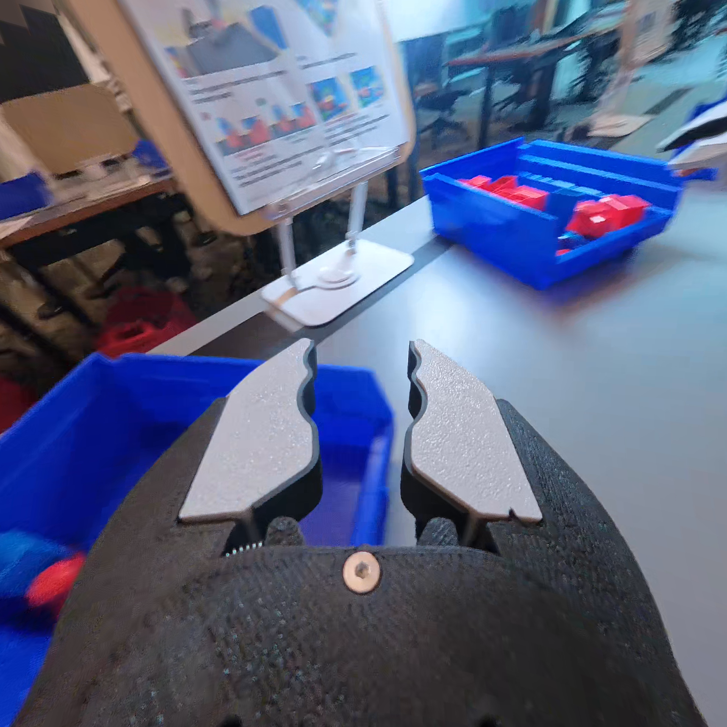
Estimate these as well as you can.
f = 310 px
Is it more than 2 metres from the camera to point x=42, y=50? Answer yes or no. no
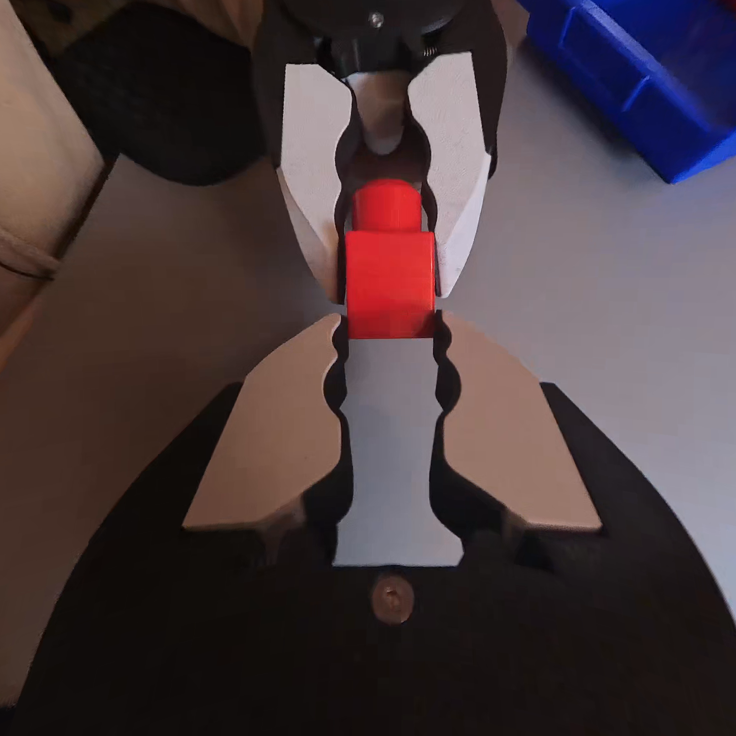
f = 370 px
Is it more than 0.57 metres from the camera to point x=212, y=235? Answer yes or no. no
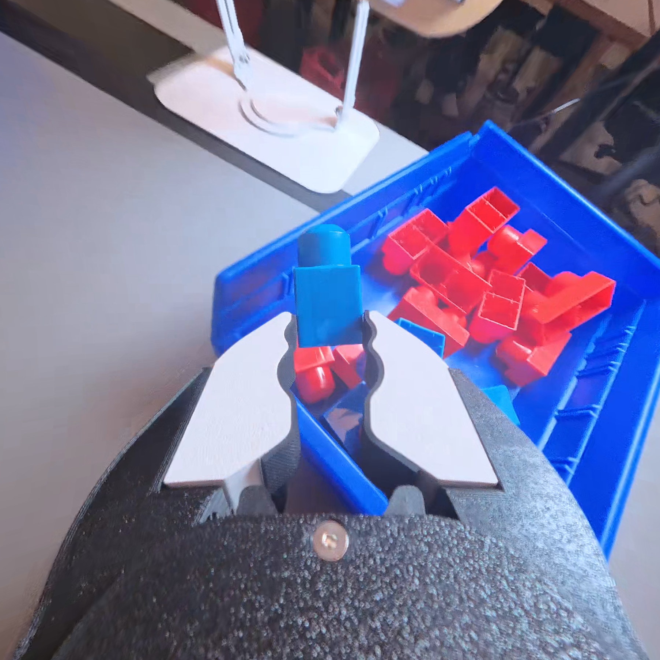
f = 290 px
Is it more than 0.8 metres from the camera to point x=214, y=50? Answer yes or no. no
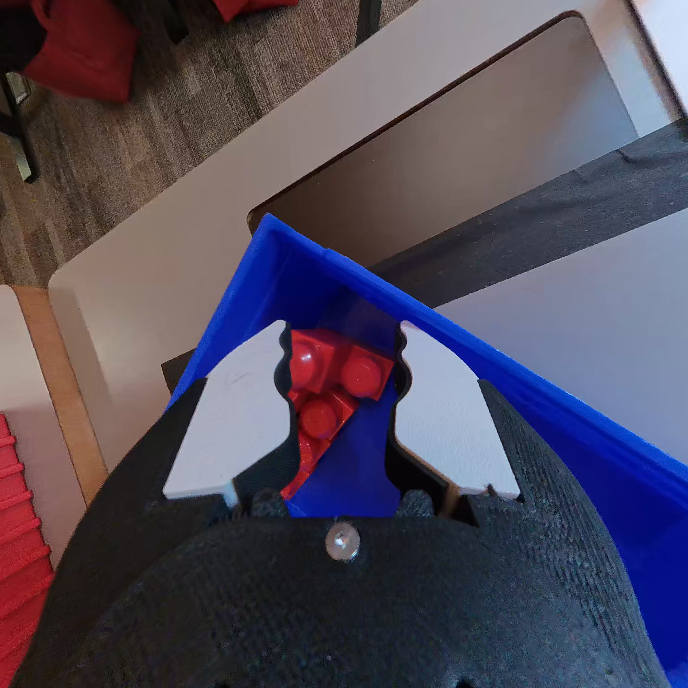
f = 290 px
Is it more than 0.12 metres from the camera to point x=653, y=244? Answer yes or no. yes
